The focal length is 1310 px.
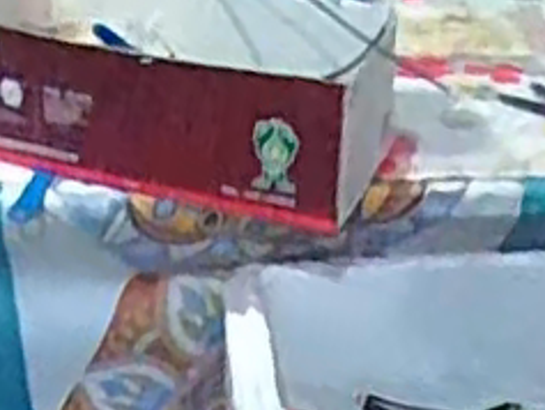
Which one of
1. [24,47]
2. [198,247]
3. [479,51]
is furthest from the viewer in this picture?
[479,51]

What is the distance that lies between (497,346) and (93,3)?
359mm

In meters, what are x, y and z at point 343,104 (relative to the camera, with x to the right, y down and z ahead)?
(0.039, -0.055, 0.721)

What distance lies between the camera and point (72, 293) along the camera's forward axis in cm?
84.4

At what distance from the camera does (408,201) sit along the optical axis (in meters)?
0.820

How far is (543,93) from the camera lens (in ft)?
3.038

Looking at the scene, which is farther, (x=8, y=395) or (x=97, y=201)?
(x=8, y=395)

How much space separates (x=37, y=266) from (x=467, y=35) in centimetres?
40.8

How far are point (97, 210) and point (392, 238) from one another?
0.622 feet

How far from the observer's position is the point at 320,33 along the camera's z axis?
81.7 cm

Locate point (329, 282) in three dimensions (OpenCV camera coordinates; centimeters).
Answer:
(3.8, 5.0, 86.4)

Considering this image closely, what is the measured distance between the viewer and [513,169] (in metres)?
0.839

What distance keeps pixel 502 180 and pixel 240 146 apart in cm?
18.0

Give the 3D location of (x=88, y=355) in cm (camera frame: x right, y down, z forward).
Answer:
(-12.2, 9.9, 87.3)

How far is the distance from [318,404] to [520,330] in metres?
0.146

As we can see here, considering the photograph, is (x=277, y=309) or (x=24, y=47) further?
(x=277, y=309)

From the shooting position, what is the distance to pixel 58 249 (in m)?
0.805

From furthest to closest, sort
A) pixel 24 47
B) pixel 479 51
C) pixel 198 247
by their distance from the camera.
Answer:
pixel 479 51, pixel 198 247, pixel 24 47

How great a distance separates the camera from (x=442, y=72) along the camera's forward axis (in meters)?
0.964

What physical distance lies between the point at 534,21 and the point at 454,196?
0.319 m

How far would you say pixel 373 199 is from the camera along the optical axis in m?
0.820

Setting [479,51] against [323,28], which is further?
[479,51]

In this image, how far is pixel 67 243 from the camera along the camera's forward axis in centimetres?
80.3
